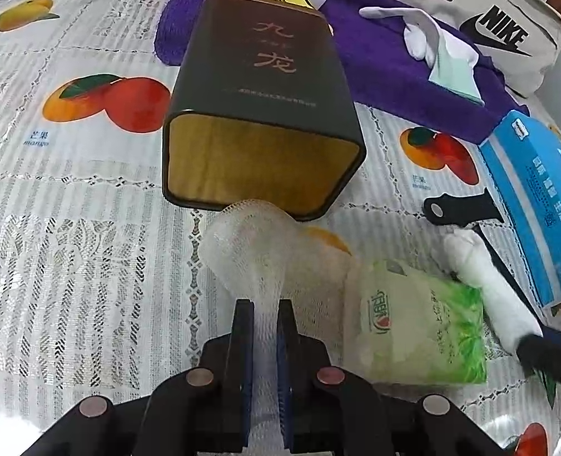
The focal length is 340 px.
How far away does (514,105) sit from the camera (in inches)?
11.55

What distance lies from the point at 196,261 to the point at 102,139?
90mm

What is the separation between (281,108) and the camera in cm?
12.2

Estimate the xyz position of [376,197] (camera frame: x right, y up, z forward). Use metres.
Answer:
(0.058, 0.019, 0.202)

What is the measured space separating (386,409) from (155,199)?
0.443 feet

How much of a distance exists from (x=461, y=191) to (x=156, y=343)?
0.762ft

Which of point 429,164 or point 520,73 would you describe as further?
point 520,73

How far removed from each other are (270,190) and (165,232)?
2.05 inches

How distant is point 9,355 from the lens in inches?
3.93

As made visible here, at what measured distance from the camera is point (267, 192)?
156 mm

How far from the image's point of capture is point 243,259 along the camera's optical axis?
0.132 meters

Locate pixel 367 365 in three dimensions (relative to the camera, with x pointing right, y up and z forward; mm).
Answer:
(34, -53, 121)

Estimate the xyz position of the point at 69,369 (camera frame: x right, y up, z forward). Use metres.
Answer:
(-0.082, -0.057, 0.108)

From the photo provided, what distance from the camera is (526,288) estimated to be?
0.683ft

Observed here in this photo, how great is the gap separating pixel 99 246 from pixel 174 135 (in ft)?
0.204

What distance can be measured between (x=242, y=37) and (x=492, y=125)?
0.790 feet

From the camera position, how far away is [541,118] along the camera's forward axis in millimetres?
427

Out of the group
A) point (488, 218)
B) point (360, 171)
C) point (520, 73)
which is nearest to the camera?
point (360, 171)

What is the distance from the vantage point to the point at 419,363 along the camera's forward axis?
0.123 m

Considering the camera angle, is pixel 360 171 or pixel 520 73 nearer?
pixel 360 171

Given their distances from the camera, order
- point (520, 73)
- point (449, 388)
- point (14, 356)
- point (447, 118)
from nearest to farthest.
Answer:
point (14, 356), point (449, 388), point (447, 118), point (520, 73)

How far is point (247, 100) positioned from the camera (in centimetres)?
11.9

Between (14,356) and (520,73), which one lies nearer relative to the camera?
(14,356)
